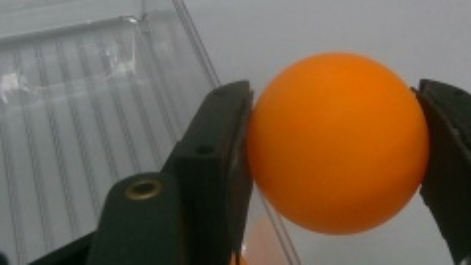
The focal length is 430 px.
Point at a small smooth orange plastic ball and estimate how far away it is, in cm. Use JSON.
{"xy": [337, 139], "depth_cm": 7.6}
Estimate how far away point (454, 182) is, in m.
0.07
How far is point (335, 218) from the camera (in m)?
0.08
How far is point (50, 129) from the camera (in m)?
0.20
